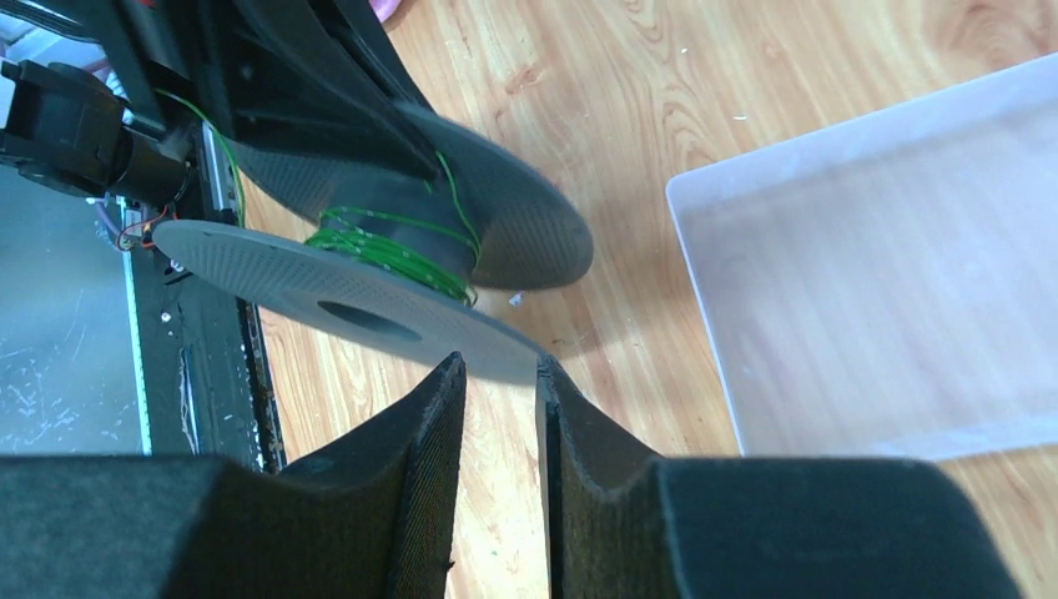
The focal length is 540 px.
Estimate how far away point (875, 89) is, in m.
0.326
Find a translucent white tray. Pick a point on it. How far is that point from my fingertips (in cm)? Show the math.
Where the fingertips would meet: pixel (502, 367), depth ≈ 14.9 cm
Translucent white tray: pixel (868, 233), depth ≈ 31.5 cm
Forward = object depth − fingertip depth = 31.5 − 14.9 = 16.6 cm
Right of the fingertips ≈ 21.0 cm
Down from the fingertips ≈ -5.6 cm
Distance = √(forward² + right² + down²) = √(16.6² + 21.0² + (-5.6)²) = 27.3 cm
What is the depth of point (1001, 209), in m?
0.295
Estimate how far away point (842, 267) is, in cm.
31.7
